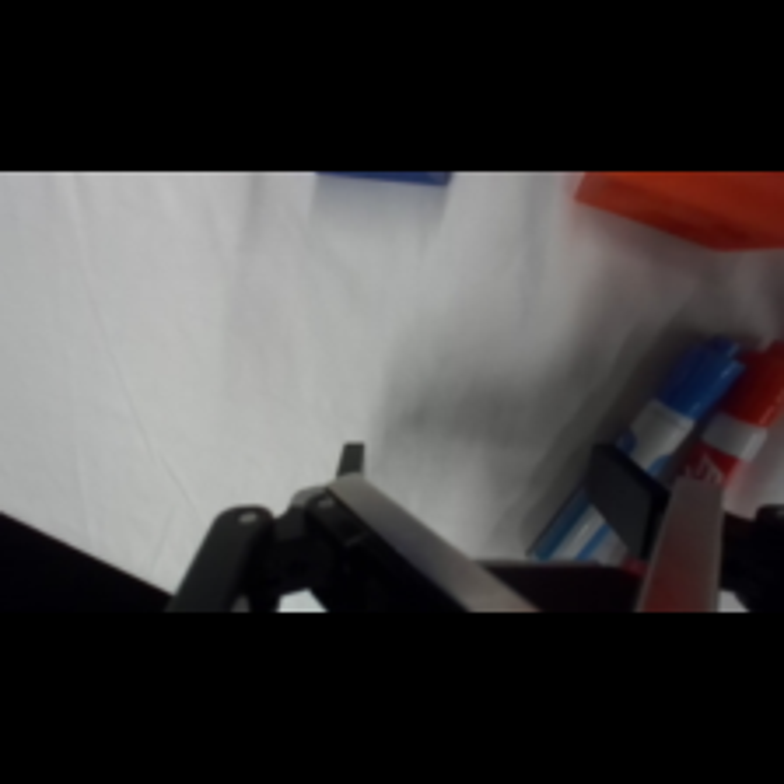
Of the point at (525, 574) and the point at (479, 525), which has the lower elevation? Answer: The one that's lower is the point at (479, 525).
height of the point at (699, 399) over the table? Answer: Relative to the table, the height of the point at (699, 399) is 1.6 cm.
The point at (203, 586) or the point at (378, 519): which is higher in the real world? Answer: Of the point at (203, 586) and the point at (378, 519), the point at (203, 586) is higher.
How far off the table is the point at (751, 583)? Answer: Relative to the table, the height of the point at (751, 583) is 7.7 cm.
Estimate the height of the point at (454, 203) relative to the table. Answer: The point at (454, 203) is 0.0 cm above the table.
